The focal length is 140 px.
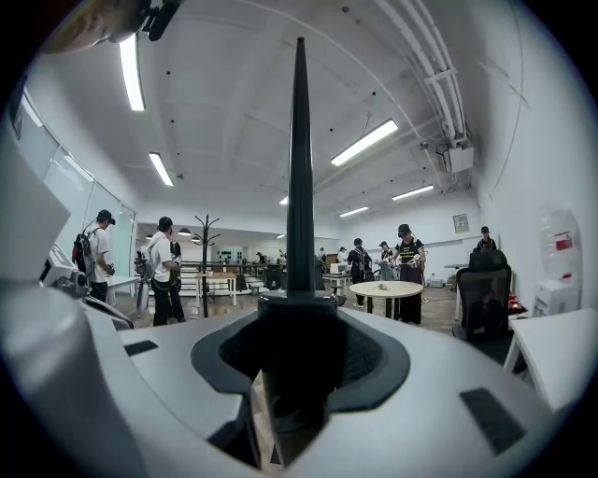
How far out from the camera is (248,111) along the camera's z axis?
203.2 cm

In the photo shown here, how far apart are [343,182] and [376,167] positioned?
3.556 feet

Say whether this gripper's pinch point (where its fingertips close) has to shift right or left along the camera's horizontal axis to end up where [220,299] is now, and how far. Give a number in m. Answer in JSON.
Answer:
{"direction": "left", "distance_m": 2.294}

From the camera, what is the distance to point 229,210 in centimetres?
430.4

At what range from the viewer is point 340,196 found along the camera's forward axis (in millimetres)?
4890

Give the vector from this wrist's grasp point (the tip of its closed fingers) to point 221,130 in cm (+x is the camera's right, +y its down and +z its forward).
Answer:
(-167.5, -228.3, 224.3)

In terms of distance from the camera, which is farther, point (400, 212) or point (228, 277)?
point (400, 212)

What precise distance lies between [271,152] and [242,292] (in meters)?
4.18

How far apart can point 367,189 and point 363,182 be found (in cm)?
44.0

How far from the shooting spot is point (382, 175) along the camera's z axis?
358.0 centimetres

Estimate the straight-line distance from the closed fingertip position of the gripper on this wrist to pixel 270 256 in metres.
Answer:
6.11

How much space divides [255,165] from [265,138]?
95.6 centimetres

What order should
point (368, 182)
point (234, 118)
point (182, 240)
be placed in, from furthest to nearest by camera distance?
point (182, 240) → point (368, 182) → point (234, 118)

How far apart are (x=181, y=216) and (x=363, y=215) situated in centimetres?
693.4

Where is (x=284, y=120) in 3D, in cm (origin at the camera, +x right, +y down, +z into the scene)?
(-32.0, -222.0, 228.8)

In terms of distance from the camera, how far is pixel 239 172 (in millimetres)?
3708

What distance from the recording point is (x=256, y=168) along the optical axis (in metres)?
3.61

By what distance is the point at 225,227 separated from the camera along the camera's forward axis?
4123 mm

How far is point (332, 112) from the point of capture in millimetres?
2048

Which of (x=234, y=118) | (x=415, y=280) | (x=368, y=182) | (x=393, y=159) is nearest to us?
(x=415, y=280)

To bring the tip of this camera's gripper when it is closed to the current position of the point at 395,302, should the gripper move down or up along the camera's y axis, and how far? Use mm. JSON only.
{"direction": "down", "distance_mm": 942}

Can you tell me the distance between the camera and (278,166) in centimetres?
355.8

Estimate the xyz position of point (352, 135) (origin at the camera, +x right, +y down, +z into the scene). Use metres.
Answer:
(1.086, -2.084, 2.501)

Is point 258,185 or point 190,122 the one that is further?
point 258,185

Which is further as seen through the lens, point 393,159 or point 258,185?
point 258,185

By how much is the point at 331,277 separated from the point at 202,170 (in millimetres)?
4609

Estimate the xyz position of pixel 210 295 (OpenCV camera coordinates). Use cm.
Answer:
(-237.1, 159.6, 315.9)
